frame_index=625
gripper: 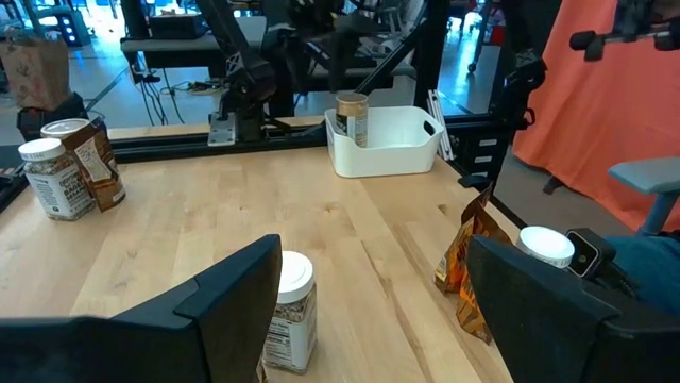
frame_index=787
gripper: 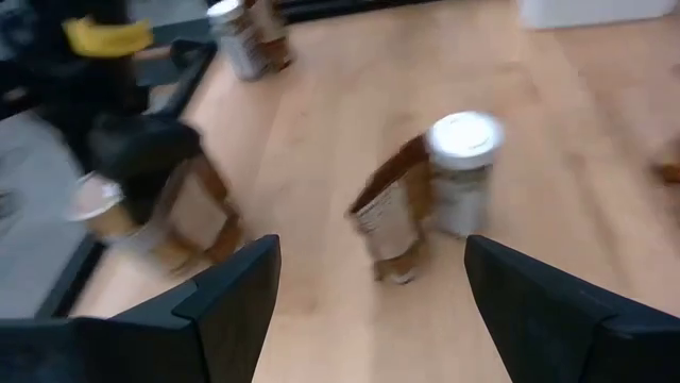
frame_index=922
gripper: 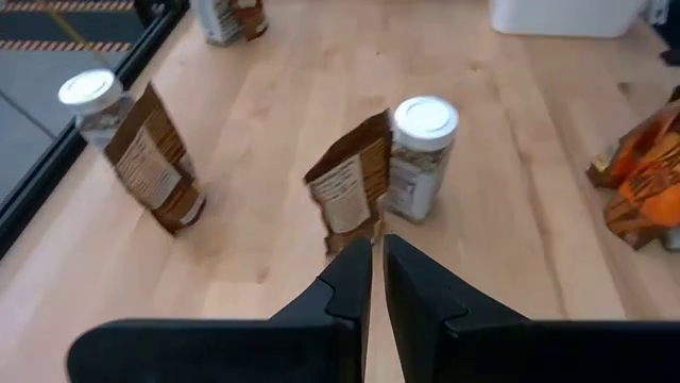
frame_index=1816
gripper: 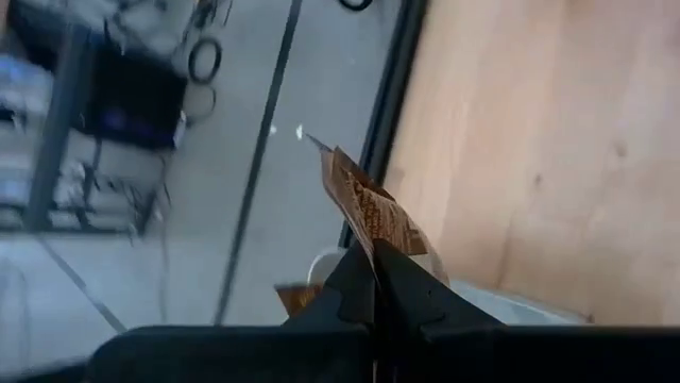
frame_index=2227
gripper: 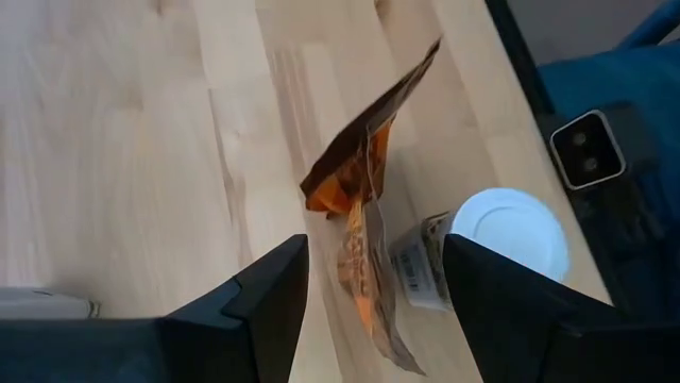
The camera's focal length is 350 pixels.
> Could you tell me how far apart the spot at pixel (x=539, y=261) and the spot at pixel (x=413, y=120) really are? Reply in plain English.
The spot at pixel (x=539, y=261) and the spot at pixel (x=413, y=120) are 15.2 cm apart.
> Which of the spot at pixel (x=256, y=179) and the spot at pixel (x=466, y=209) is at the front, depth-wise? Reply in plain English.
Between the spot at pixel (x=466, y=209) and the spot at pixel (x=256, y=179), the nearer to the camera turns out to be the spot at pixel (x=466, y=209).
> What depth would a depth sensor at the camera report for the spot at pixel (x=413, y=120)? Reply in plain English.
The picture puts the spot at pixel (x=413, y=120) at a depth of 25.0 cm.
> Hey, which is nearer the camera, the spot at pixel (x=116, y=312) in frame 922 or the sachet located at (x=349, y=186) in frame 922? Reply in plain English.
Between the sachet located at (x=349, y=186) in frame 922 and the spot at pixel (x=116, y=312) in frame 922, the nearer to the camera turns out to be the sachet located at (x=349, y=186) in frame 922.
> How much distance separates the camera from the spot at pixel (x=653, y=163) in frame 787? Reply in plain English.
The spot at pixel (x=653, y=163) in frame 787 sits 31.0 cm from the camera.
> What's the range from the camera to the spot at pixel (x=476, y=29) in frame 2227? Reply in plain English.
The spot at pixel (x=476, y=29) in frame 2227 appears at a camera distance of 27.4 cm.
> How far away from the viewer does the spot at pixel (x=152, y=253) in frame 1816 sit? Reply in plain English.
Seen from the camera, the spot at pixel (x=152, y=253) in frame 1816 lies at a depth of 212.4 cm.
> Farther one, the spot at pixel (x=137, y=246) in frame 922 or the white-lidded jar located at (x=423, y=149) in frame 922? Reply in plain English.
Between the spot at pixel (x=137, y=246) in frame 922 and the white-lidded jar located at (x=423, y=149) in frame 922, the greater distance from the camera belongs to the spot at pixel (x=137, y=246) in frame 922.
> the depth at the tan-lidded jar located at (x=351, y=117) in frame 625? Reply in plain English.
The range from the camera to the tan-lidded jar located at (x=351, y=117) in frame 625 is 60.1 cm.
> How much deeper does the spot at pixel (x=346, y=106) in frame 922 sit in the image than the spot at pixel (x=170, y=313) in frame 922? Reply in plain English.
How much farther the spot at pixel (x=346, y=106) in frame 922 is than the spot at pixel (x=170, y=313) in frame 922 from the camera: 14.0 cm.
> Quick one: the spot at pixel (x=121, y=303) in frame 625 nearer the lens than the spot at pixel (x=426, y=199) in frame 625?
Yep.
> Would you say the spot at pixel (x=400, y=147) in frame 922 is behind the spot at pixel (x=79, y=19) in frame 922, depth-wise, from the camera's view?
Nope.
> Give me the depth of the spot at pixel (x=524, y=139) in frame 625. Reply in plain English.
The distance between the lens and the spot at pixel (x=524, y=139) in frame 625 is 230.7 cm.
